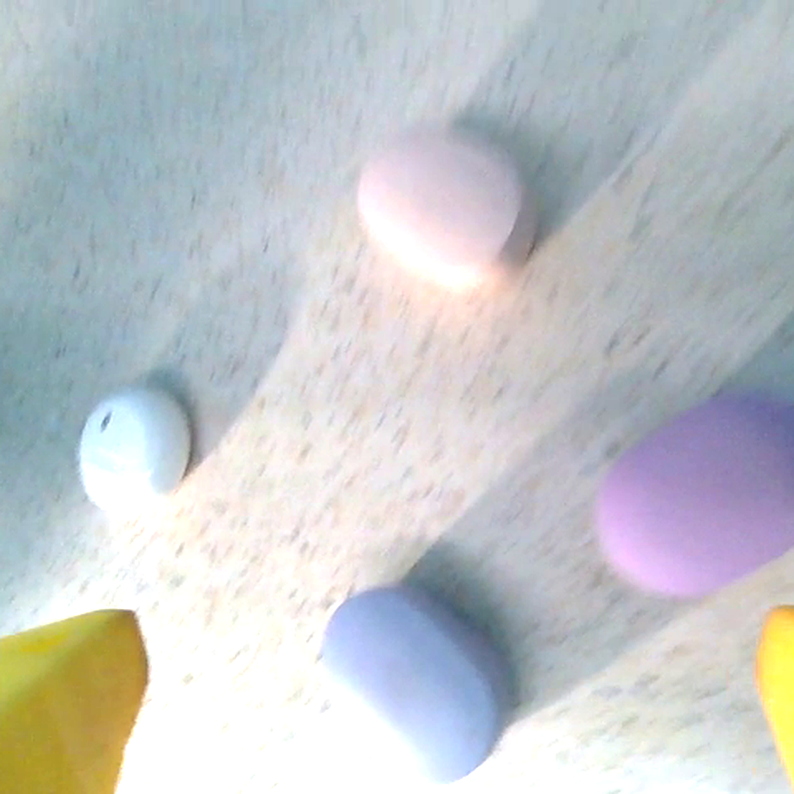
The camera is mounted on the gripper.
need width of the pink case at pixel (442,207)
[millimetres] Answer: 61
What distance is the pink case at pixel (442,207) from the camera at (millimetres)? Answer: 197
